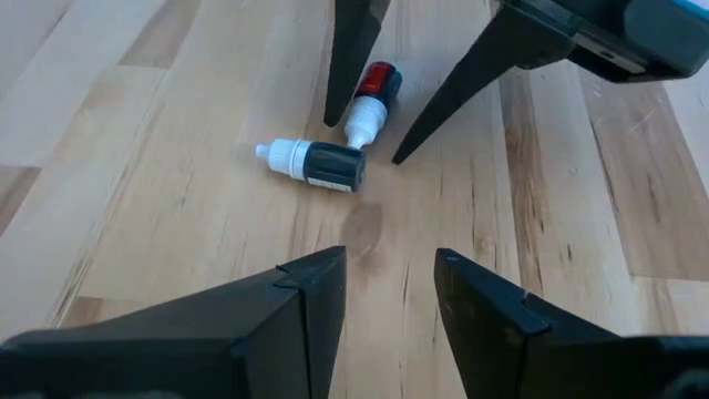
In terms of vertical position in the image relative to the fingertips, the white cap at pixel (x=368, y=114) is further up.
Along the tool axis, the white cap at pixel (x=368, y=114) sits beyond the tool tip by 7.2 centimeters.
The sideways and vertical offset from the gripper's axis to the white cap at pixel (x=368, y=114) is 0.8 centimeters to the left and 3.5 centimeters up.
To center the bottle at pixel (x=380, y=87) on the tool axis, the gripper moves 0.2 centimeters to the left and 4.6 centimeters up.
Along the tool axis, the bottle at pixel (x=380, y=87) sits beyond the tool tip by 8.6 centimeters.
